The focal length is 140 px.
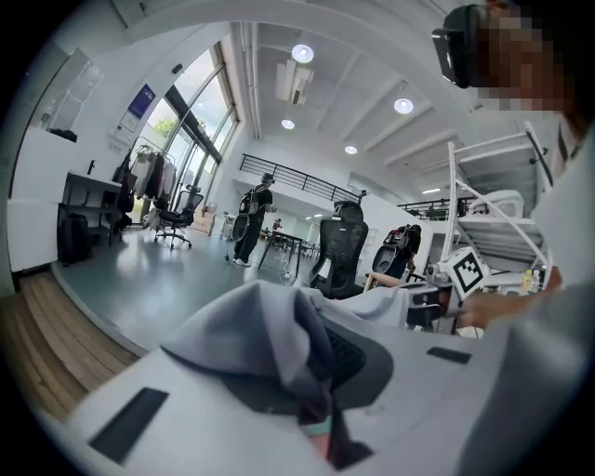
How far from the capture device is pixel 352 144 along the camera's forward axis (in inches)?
226.24

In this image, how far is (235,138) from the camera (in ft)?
14.672

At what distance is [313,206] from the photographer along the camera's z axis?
6531mm

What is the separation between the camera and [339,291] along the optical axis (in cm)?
106.1

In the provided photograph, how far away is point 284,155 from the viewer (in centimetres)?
595.5

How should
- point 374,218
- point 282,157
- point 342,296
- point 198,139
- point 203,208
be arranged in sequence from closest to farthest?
point 342,296 < point 198,139 < point 203,208 < point 374,218 < point 282,157

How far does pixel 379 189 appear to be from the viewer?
6.780 m

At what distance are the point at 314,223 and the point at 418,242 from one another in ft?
20.633

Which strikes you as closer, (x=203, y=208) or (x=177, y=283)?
(x=177, y=283)

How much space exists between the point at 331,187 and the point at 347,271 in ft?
19.931

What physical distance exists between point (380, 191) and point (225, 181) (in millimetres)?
7639

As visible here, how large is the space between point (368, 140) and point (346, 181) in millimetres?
2204

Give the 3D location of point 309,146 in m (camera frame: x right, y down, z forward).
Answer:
(0.499, -4.352, 5.907)

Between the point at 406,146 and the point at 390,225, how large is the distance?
3.630 meters

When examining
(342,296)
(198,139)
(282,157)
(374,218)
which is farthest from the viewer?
(282,157)

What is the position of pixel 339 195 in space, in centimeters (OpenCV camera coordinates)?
(200.9, -207.2, 649.7)

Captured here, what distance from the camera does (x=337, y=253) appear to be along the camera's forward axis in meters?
1.207

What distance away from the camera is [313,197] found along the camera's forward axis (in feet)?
20.801

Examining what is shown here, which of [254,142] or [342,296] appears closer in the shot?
[342,296]

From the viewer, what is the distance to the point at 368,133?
15.393 ft

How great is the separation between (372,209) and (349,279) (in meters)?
5.437

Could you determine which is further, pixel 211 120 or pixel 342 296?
pixel 211 120

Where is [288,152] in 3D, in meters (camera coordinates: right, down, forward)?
(-0.466, -4.061, 5.951)
